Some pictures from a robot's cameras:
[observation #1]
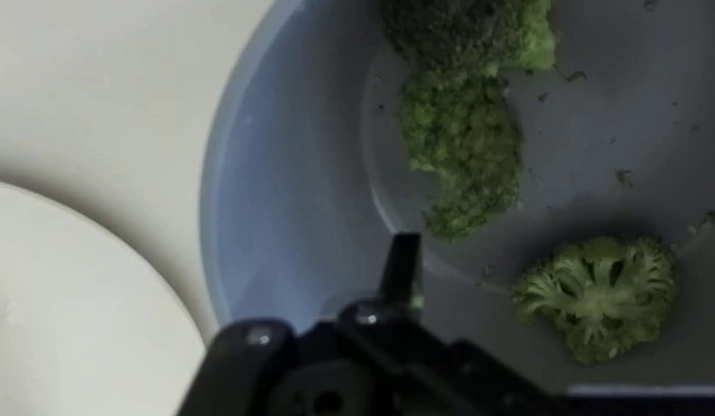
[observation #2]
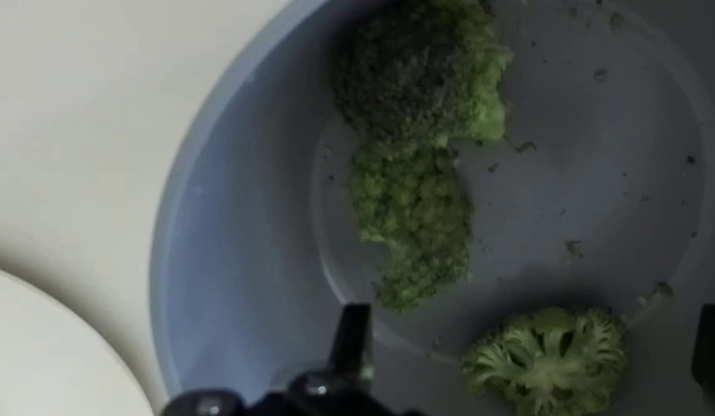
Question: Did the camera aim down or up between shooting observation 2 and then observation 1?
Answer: down

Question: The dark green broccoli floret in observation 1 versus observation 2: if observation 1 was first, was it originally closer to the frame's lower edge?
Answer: no

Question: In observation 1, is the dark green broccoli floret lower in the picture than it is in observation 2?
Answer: no

